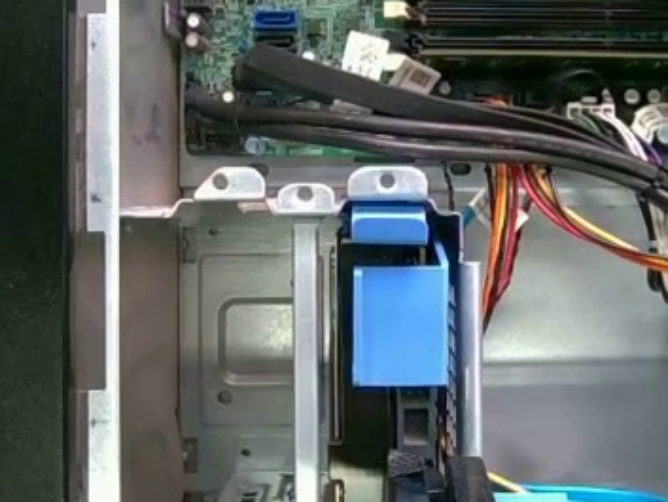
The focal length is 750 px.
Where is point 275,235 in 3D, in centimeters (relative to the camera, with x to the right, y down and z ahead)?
(-2.4, -0.7, 31.8)

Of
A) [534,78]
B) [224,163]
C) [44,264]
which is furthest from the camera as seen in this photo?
[224,163]

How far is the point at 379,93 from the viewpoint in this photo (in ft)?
0.757

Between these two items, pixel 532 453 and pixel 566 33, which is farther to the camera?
pixel 532 453

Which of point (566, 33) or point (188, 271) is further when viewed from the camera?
point (188, 271)

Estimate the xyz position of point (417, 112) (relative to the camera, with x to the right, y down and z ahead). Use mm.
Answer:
(26, -43, 231)

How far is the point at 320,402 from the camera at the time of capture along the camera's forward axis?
17.2 centimetres

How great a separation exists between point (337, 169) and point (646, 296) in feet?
0.476

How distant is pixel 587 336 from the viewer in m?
0.320

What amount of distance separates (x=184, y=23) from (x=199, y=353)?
13.5cm

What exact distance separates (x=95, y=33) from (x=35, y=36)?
12mm

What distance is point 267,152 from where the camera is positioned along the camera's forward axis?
0.304m

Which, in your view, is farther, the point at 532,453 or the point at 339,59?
the point at 532,453

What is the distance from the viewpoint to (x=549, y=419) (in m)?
0.321

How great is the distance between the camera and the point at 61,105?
0.148 metres

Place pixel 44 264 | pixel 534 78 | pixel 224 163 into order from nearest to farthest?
pixel 44 264
pixel 534 78
pixel 224 163

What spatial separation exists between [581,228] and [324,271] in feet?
0.346

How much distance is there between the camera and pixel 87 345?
15.7 cm

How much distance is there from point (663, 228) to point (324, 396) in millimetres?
145

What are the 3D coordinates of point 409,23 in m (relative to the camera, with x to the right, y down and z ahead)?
(0.030, -0.090, 0.289)

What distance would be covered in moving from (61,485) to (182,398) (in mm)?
170

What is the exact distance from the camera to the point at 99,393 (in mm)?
158

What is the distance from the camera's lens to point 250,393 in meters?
0.322
